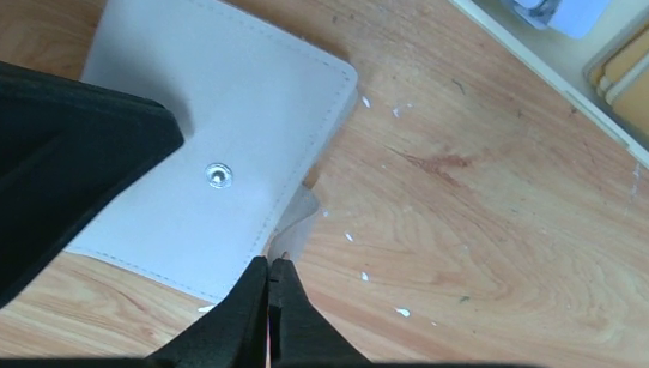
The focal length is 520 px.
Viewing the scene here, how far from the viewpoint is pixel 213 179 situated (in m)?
0.171

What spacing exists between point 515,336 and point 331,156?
123 millimetres

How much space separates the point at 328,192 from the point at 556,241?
92 millimetres

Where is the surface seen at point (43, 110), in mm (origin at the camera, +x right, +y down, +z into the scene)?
(-69, -18, 122)

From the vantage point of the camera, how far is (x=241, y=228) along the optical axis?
0.181 m

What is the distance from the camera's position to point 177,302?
214 millimetres

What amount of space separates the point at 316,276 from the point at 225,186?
0.060m

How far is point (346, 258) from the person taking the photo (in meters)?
0.205

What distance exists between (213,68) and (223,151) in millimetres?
27

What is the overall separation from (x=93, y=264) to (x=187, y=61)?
100 millimetres

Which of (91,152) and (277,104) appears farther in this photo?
(277,104)

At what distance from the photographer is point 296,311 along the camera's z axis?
0.099 meters

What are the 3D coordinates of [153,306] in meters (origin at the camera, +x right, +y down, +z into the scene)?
(-0.073, 0.052, 0.214)

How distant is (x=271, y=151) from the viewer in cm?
16.6

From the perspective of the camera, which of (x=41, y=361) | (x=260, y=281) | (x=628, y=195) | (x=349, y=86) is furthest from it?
(x=628, y=195)

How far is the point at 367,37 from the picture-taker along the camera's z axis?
163 mm

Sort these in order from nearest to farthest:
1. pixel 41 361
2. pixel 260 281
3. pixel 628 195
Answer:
pixel 41 361 < pixel 260 281 < pixel 628 195

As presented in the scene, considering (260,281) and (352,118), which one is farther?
(352,118)

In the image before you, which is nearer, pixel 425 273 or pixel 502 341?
pixel 425 273

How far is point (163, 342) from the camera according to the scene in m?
0.226

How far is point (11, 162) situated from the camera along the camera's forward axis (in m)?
0.119

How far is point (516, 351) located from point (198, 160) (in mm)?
168

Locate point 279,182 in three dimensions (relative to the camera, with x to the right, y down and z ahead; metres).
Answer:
(-0.015, 0.000, 0.172)
